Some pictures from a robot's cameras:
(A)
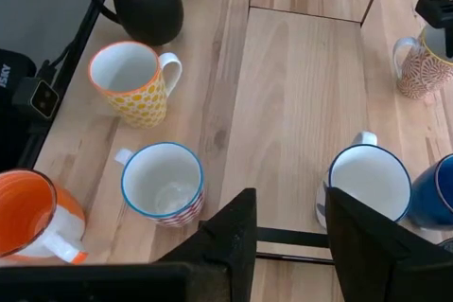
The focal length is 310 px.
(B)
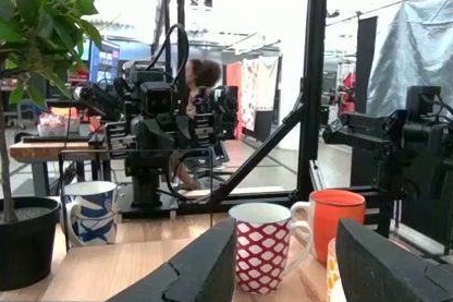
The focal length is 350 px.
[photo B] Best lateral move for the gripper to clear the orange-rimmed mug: left.
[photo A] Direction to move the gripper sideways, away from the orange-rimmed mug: right.
